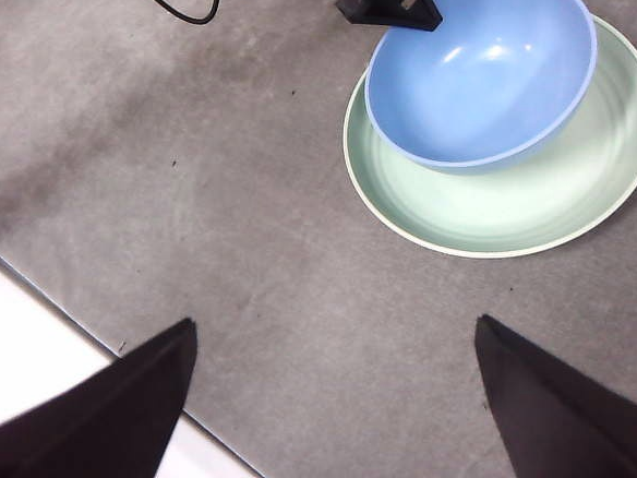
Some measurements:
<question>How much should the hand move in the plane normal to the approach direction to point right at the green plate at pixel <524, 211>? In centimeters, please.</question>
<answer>Right 12.2 centimeters, down 4.2 centimeters.</answer>
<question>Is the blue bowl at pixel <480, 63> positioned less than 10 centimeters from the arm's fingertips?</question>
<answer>No.</answer>
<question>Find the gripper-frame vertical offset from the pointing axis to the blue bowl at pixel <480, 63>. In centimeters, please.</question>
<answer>Up 4.5 centimeters.</answer>
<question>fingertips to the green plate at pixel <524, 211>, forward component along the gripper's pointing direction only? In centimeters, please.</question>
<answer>19.6 centimeters.</answer>
